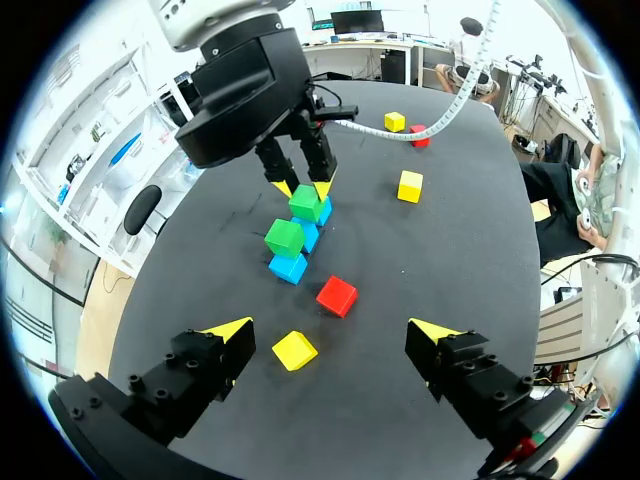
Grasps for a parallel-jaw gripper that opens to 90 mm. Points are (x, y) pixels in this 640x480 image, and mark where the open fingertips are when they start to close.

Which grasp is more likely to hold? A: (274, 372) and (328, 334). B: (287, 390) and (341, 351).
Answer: A

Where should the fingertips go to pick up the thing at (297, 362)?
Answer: [[280, 365], [317, 336]]

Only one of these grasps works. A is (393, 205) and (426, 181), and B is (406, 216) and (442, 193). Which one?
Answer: A

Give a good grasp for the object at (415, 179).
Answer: [[392, 187], [426, 195]]

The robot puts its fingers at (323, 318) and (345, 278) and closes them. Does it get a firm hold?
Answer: Yes

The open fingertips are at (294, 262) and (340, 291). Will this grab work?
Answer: No

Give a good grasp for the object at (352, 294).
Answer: [[319, 288], [359, 312]]

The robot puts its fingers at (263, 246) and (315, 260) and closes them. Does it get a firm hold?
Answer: Yes

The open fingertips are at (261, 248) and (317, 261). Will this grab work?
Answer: Yes

